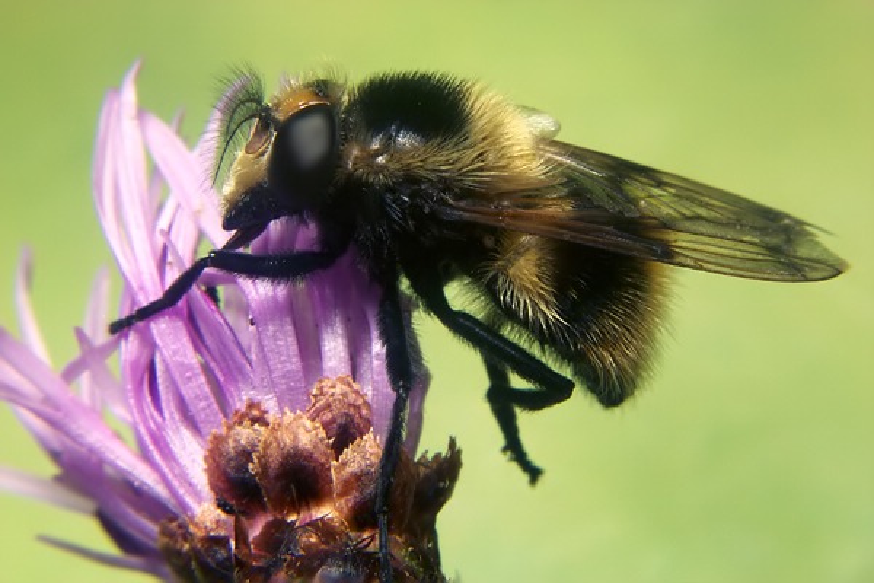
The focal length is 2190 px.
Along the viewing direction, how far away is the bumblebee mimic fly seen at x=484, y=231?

I'd say 6.3 cm.

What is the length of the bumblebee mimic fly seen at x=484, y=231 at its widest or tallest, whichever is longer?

About 1.8 cm.

